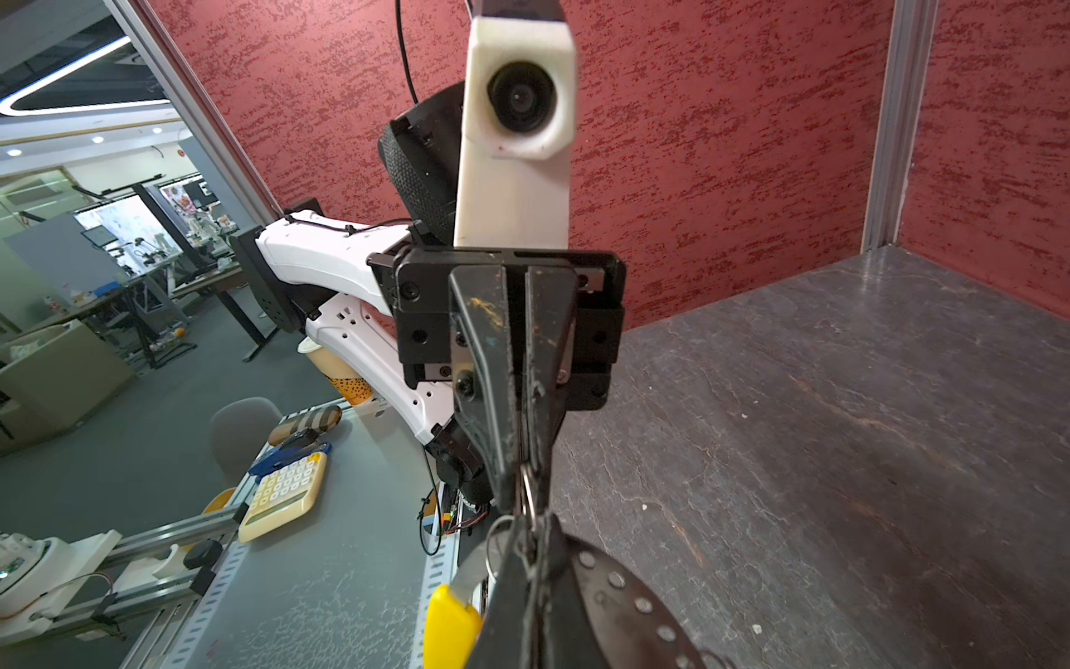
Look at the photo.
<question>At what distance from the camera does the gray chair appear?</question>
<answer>39.2 inches.</answer>
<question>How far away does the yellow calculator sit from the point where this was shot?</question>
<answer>25.1 inches.</answer>
